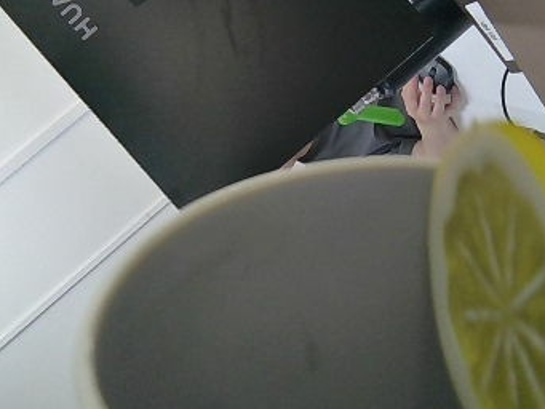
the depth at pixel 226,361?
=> 14 cm
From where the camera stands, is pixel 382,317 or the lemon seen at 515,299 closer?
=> The lemon seen at 515,299
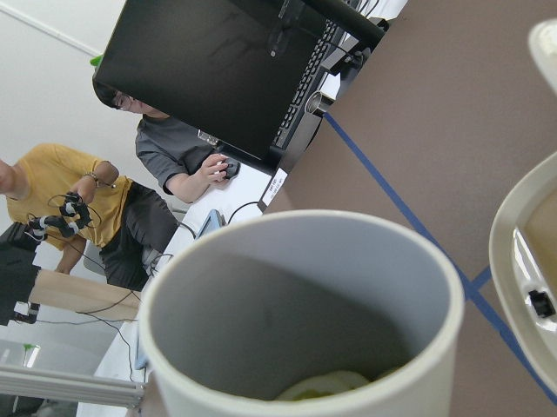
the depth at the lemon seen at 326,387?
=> 15 cm
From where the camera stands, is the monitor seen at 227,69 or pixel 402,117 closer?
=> Pixel 402,117
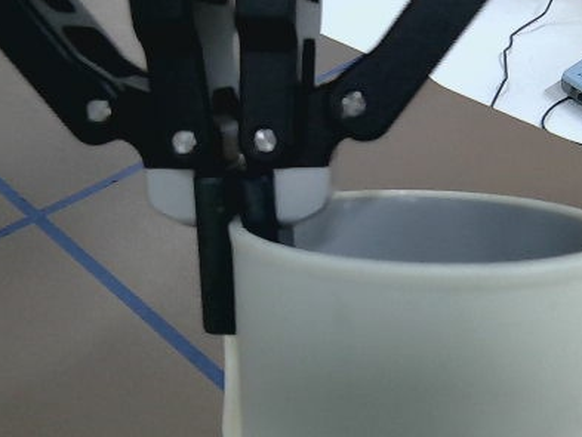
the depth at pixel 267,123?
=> 15 cm
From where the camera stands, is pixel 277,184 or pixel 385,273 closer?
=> Pixel 385,273
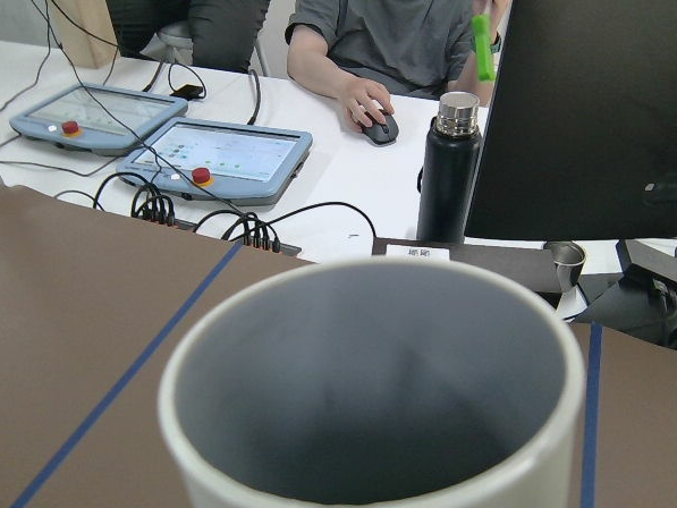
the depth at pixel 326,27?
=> 127 cm
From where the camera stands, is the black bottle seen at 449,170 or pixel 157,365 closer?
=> Pixel 157,365
